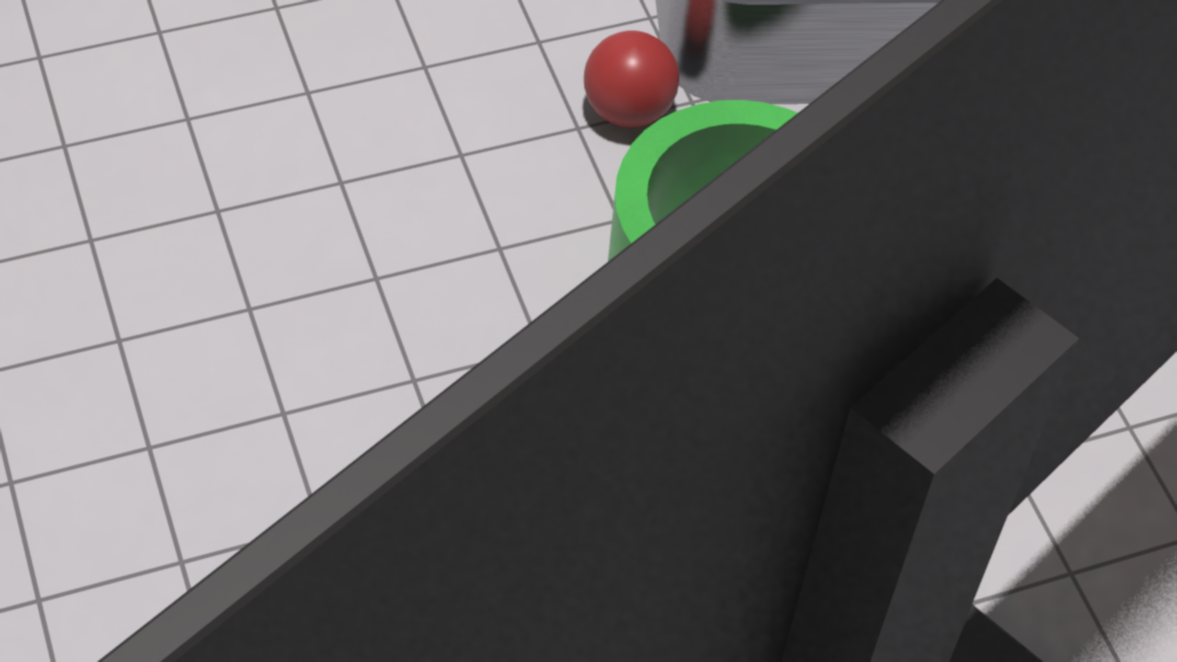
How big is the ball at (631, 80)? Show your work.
Real size ≈ 3.9 cm
Opposite edges: (631, 30), (631, 126)
Size in the image = 126 - 30 = 96 px
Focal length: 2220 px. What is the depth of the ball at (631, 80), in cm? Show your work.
Distance = focal length * real size / size in the image = 2220 * 3.9 / 96 = 90.2 cm
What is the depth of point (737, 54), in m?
0.916
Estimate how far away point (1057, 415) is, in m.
0.692
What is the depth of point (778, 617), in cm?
58.7
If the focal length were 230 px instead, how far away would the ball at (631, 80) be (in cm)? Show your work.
Distance = focal length * real size / size in the image = 230 * 3.9 / 96 = 9.3 cm
